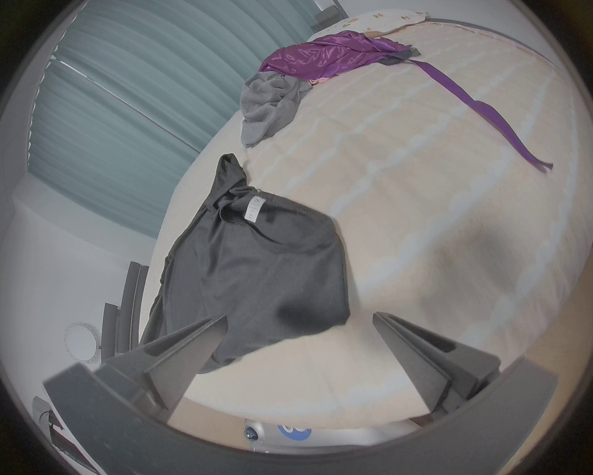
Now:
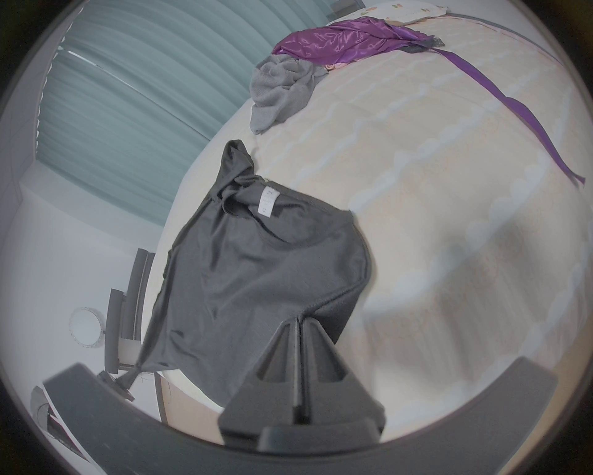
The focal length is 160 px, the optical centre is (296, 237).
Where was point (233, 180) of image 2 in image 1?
[228, 191]
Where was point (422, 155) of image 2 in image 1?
[391, 162]
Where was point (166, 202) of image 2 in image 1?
[158, 214]
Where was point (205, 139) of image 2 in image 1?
[195, 152]
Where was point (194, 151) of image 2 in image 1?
[185, 163]
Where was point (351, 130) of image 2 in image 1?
[332, 144]
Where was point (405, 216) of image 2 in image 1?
[377, 215]
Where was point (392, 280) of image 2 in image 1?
[368, 267]
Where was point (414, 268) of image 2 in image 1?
[385, 256]
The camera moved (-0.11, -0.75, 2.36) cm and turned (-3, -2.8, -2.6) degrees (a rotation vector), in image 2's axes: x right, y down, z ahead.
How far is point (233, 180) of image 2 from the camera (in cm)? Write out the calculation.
In image 1: (228, 191)
Lens distortion: small
With the camera's turn undone = (228, 191) rotated by (3, 2.8, 2.6) degrees = (238, 180)
Parallax in x = 238 - 233 = 5 px, too small to triangulate
Depth by eye ≈ 24.3 cm
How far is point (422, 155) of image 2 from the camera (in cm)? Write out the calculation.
In image 1: (391, 162)
Lens distortion: too large to triangulate
Depth by eye ≈ 10.1 cm
